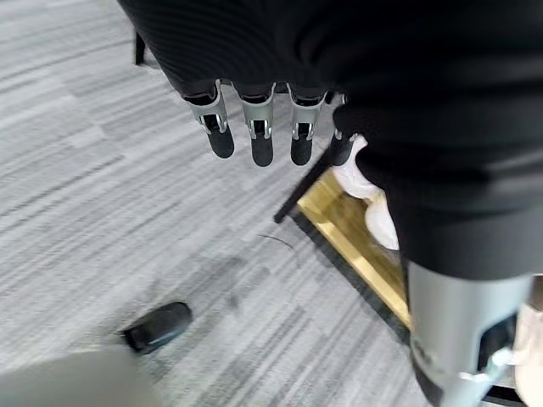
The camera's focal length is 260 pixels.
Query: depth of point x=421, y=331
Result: 81 mm
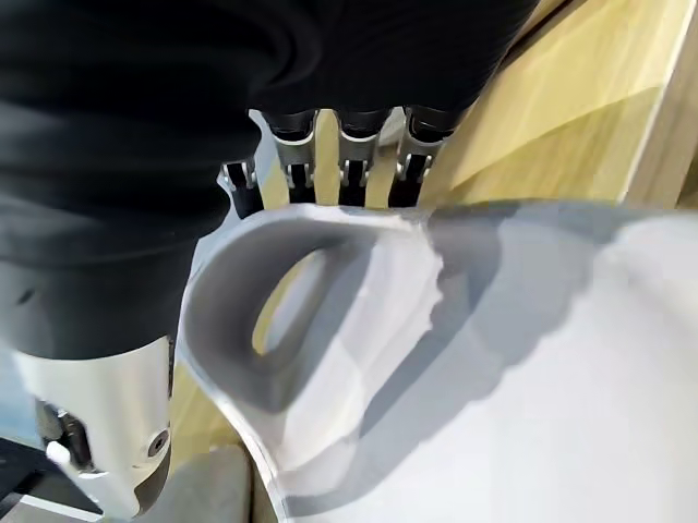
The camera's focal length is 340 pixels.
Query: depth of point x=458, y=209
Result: 113 mm
